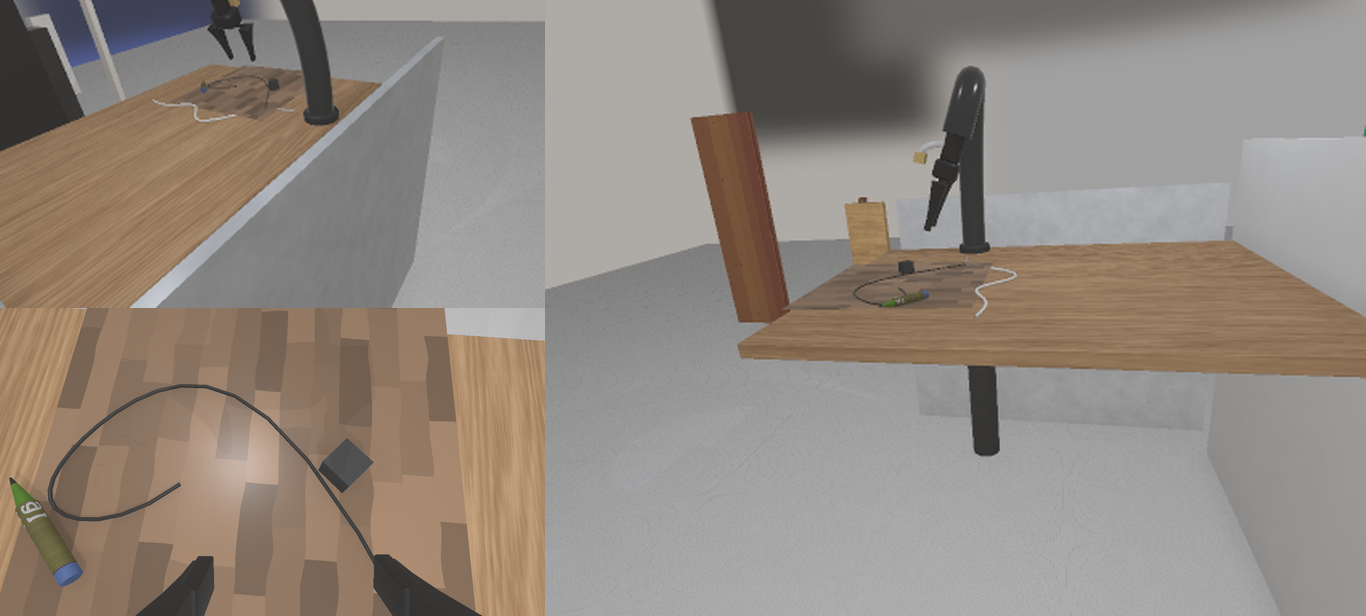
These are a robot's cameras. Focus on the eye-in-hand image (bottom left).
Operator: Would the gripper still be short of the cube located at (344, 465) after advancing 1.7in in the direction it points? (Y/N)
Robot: Y
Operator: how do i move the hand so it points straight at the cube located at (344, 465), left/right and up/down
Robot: Roughly 1.9in right and 1.5in up.
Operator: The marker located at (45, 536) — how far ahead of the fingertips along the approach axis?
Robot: Estimated 4.2in.
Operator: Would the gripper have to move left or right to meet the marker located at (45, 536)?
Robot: From what I can see, left.
